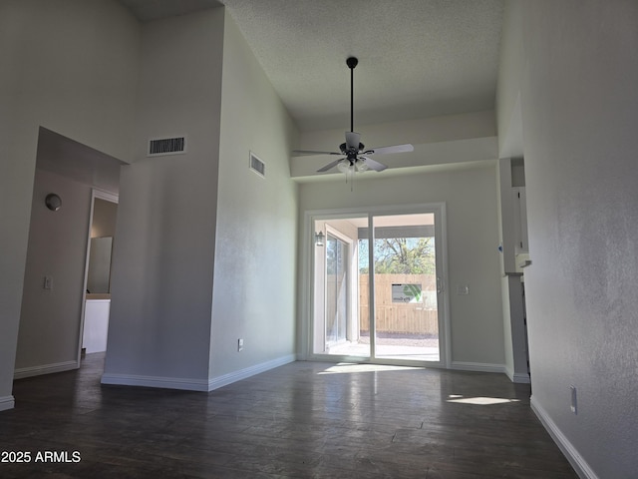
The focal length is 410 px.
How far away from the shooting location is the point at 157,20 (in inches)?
171

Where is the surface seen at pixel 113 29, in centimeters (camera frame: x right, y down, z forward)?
(-199, -203, 400)

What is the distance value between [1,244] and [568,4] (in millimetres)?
3692

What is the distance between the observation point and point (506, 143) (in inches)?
173

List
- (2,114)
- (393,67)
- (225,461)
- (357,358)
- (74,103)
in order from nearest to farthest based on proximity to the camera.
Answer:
(225,461) < (2,114) < (74,103) < (393,67) < (357,358)

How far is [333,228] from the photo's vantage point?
6113 mm

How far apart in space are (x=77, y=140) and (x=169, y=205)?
94cm

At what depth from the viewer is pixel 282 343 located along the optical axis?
17.5 feet

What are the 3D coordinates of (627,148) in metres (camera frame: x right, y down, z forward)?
(1.00, -0.30, 1.34)

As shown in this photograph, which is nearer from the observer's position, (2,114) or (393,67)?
(2,114)

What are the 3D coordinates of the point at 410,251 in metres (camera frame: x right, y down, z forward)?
(1.23, 0.17, 5.59)

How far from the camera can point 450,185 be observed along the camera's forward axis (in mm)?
5477

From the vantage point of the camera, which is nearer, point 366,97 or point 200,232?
point 200,232

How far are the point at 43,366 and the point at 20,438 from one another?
248 cm

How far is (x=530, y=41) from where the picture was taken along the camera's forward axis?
2768mm

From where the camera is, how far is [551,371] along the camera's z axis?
8.29 feet

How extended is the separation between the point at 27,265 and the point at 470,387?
15.6 feet

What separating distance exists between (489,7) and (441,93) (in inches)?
53.4

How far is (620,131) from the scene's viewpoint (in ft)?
4.55

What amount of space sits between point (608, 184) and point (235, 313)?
340cm

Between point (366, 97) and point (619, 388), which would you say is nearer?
point (619, 388)

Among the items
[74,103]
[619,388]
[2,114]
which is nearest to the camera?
[619,388]

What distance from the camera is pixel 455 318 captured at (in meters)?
5.21
